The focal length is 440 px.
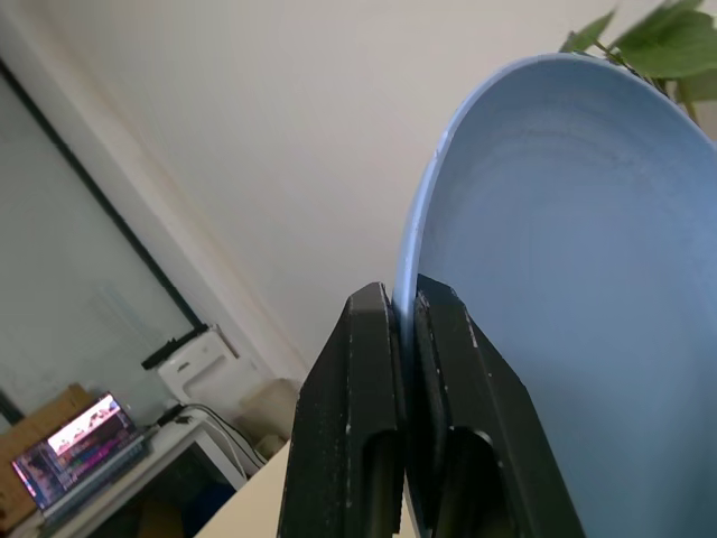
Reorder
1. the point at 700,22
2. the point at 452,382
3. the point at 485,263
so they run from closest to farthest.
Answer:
the point at 452,382 → the point at 485,263 → the point at 700,22

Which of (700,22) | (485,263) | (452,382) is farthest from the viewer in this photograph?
(700,22)

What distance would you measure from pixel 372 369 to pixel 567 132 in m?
0.121

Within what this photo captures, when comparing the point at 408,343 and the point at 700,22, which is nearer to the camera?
the point at 408,343

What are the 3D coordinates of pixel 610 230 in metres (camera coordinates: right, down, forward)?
(0.095, -0.014, 0.161)

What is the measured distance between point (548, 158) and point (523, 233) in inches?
1.10

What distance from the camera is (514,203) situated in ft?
0.459

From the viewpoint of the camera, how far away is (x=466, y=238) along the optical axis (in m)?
0.126

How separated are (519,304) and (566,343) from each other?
0.021m

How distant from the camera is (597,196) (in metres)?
0.159

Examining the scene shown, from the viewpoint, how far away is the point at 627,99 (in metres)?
0.148

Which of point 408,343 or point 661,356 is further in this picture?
point 661,356

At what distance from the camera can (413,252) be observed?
8.5 centimetres

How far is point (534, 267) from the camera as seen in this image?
14.0 cm

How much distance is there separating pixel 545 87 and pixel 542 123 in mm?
12

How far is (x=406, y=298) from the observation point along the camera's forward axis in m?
0.082

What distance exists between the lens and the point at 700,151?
0.162 m

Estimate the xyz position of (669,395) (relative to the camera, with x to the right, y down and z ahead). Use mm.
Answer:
(109, 43, 150)

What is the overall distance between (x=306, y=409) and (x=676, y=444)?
0.464 feet

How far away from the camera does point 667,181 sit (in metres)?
0.167

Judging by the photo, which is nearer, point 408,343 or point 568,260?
point 408,343

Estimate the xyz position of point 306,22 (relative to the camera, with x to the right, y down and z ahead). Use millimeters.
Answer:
(-84, -447, 799)
